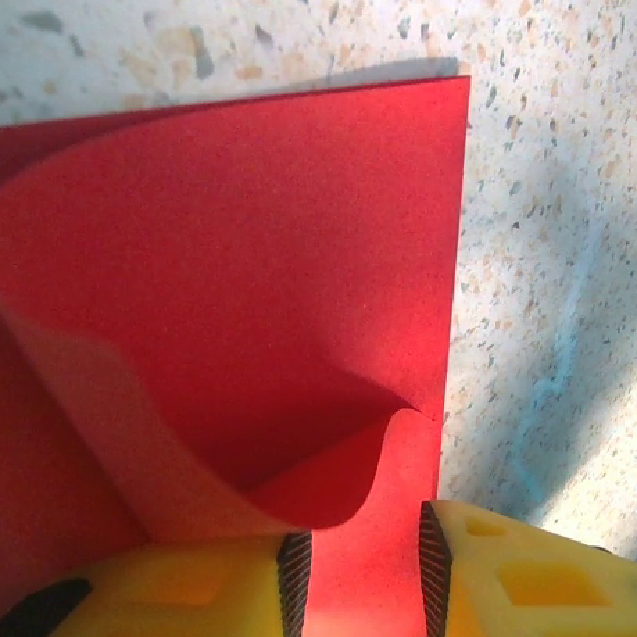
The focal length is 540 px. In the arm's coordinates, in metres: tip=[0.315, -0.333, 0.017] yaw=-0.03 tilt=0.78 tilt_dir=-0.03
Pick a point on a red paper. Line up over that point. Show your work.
Red paper: at (221, 279)
Going straight down, the gripper lands at: (359, 523)
Offset right in the image ≈ -0.017 m
Offset up in the image ≈ 0.049 m
Image right, in the arm's axes = (cos(yaw), sin(yaw)) = (cos(-0.03), sin(-0.03)) = (1.000, -0.030)
Image up, in the arm's axes = (-sin(yaw), cos(yaw)) = (0.030, 1.000)
Move = offset right · image right + offset up · image up = -0.017 · (1.000, -0.030) + 0.049 · (0.030, 1.000) = (-0.016, 0.050) m
Goal = tip + move = (0.315, -0.333) + (-0.016, 0.050) = (0.299, -0.283) m
Length of the move = √((-0.016)² + 0.050²) = 0.052 m
Lined up before the move (within 0.02 m)? 0.052 ≥ 0.02, so no
